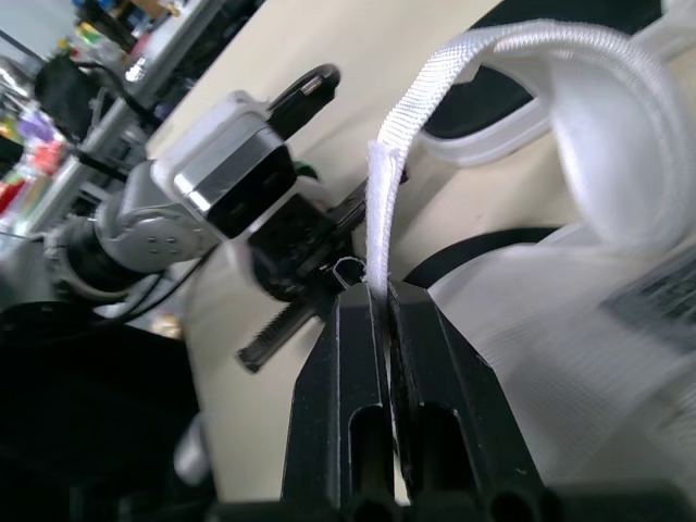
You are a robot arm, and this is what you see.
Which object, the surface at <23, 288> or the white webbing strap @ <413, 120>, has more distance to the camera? the surface at <23, 288>
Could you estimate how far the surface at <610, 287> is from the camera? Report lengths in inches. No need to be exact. 4in
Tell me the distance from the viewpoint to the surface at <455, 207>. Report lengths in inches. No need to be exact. 8in
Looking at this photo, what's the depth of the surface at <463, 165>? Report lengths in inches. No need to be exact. 9in
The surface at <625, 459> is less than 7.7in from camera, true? yes
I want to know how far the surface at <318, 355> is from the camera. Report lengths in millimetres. 72mm
